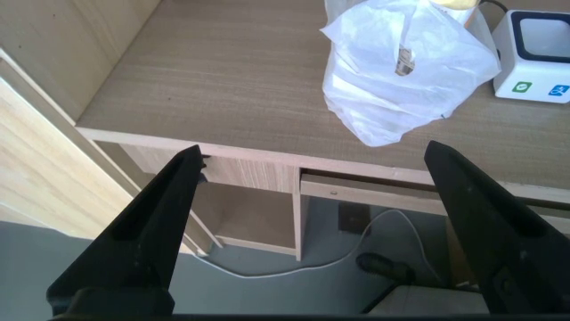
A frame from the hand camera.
The distance from the camera to the surface at (337, 94) comes out to 34 centimeters.
The distance from the camera to the surface at (509, 307) comes out to 8 centimeters.
The distance from the camera to the bag located at (405, 67) comes out to 29 centimeters.
The distance from the camera to the surface at (157, 277) comes out to 9 centimeters.
The distance from the camera to the surface at (554, 28) comes out to 39 centimeters.
